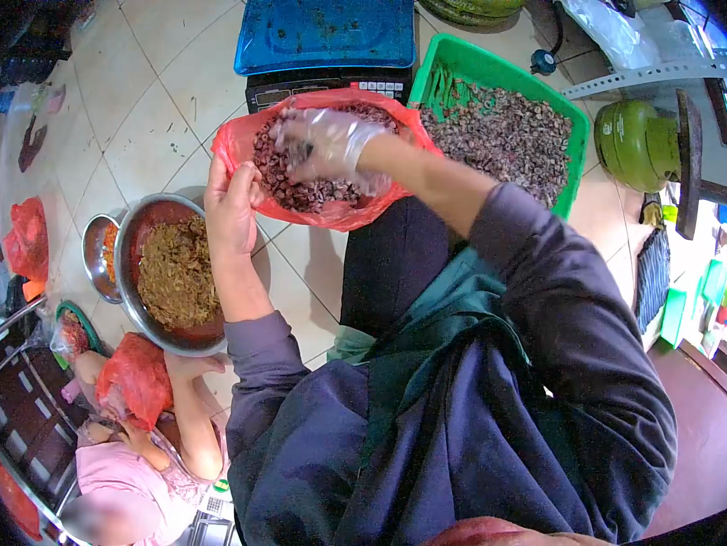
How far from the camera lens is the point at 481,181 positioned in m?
0.241

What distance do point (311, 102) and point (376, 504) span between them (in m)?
0.476

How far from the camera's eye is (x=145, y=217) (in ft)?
1.698

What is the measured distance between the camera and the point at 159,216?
0.501m

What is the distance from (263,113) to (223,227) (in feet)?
0.637

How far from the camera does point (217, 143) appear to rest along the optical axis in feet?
0.846

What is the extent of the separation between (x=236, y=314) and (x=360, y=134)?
0.808ft

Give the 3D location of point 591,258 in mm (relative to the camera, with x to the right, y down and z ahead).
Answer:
(206, -15, 191)

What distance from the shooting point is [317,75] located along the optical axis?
426mm

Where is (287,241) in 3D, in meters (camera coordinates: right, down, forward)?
(-0.170, -0.071, 0.608)

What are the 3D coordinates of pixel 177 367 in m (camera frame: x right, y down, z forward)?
(-0.533, 0.263, 0.632)

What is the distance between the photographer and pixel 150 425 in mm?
573

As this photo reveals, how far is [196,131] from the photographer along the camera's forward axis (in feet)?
1.738

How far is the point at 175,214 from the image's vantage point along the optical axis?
489mm

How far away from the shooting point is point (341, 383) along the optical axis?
0.266m
